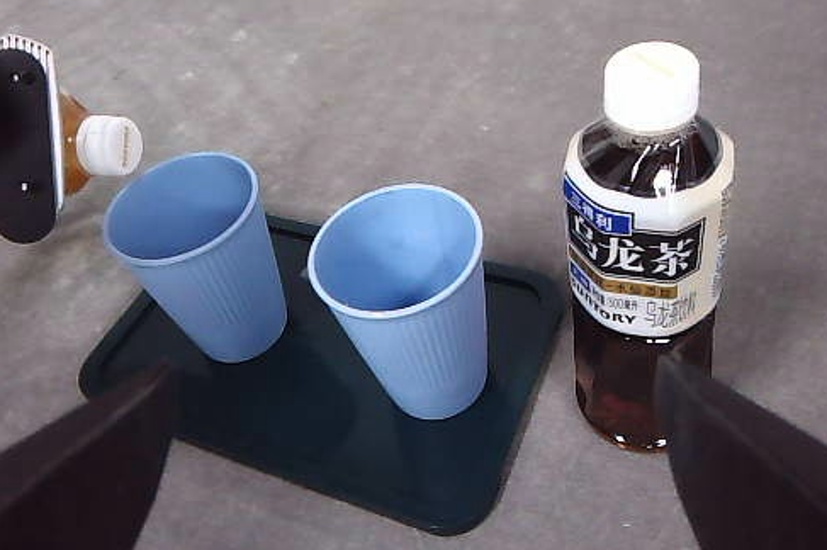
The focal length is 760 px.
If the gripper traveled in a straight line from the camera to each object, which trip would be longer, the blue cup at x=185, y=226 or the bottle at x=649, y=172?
the blue cup
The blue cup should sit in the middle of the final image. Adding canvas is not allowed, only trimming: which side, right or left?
right
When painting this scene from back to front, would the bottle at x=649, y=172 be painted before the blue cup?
no
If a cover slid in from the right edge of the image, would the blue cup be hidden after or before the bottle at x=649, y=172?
after
